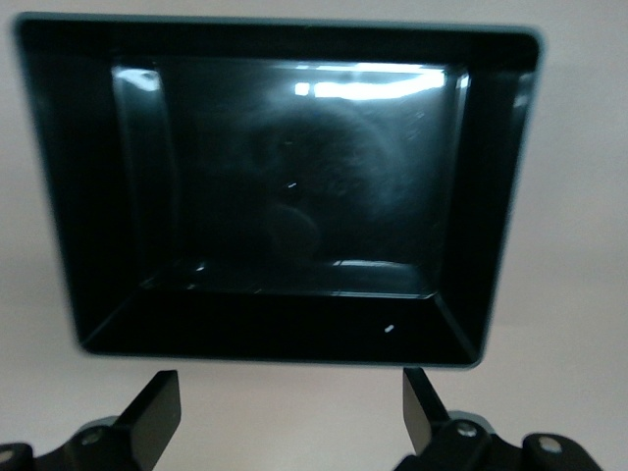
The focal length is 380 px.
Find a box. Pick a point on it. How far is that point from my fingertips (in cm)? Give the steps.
Where the fingertips would meet: at (291, 375), depth ~ 16.4 cm
Box: at (496, 246), depth ~ 27.6 cm
Ahead = object depth - fingertip depth = 27.6 - 16.4 = 11.2 cm
Right of the fingertips ~ 14.2 cm
Down from the fingertips ~ -5.3 cm
Straight-line distance = sqrt(ahead**2 + right**2 + down**2) = sqrt(11.2**2 + 14.2**2 + (-5.3)**2) = 18.8 cm
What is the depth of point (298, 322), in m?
0.349
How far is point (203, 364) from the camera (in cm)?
41.9
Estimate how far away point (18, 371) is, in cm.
42.9
